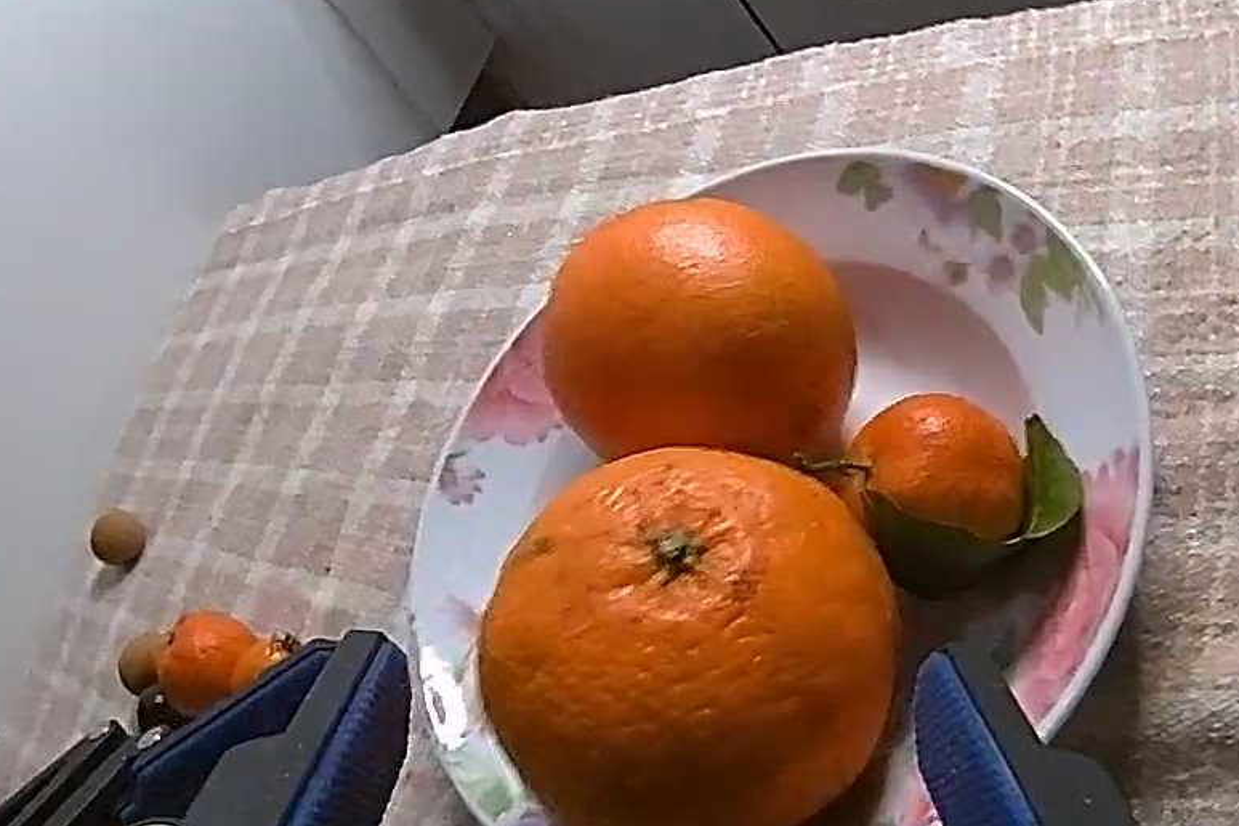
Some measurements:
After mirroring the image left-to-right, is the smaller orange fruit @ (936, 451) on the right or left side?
left
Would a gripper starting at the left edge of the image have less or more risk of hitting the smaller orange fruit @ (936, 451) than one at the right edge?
less
